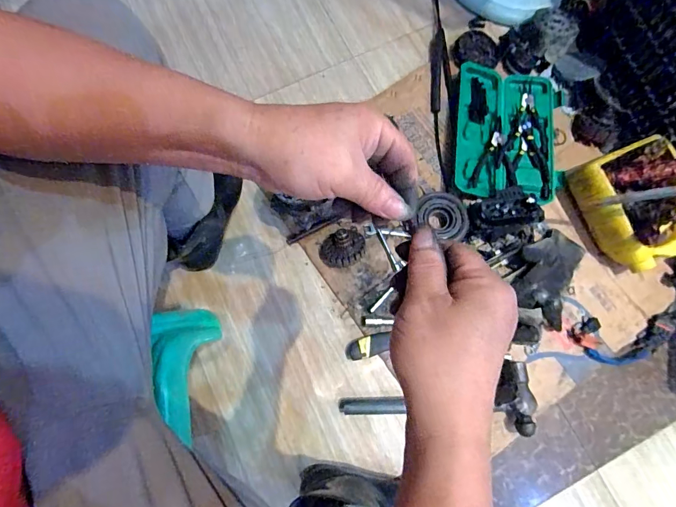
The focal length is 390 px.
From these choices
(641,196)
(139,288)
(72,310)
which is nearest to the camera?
(72,310)

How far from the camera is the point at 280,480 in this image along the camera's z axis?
0.701 metres

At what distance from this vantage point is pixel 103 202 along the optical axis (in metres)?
0.348

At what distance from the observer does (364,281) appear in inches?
29.83

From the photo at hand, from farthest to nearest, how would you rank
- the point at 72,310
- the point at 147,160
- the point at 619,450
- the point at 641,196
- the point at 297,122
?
the point at 619,450 → the point at 641,196 → the point at 72,310 → the point at 147,160 → the point at 297,122

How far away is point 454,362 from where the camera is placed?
20.2cm

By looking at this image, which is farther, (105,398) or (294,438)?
(294,438)

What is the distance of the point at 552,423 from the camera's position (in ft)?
2.328

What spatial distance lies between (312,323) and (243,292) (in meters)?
0.147

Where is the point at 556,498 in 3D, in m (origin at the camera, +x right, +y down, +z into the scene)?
(0.388, 0.434, 0.689)

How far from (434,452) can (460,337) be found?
59 millimetres

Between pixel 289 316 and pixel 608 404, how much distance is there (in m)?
0.615

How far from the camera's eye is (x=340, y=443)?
27.63 inches

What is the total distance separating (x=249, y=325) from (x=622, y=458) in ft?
2.361

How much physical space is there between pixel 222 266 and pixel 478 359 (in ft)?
2.119

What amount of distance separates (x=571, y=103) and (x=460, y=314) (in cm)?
85.8

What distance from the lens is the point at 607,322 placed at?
743 mm

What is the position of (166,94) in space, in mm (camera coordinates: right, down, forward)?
(-107, -99, 242)

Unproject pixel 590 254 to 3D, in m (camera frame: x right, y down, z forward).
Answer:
(0.504, 0.001, 0.767)

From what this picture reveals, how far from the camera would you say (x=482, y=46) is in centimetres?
88.9

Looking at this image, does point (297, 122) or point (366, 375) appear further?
point (366, 375)

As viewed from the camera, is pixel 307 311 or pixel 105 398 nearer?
pixel 105 398

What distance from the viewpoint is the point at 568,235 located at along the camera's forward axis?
77.0cm
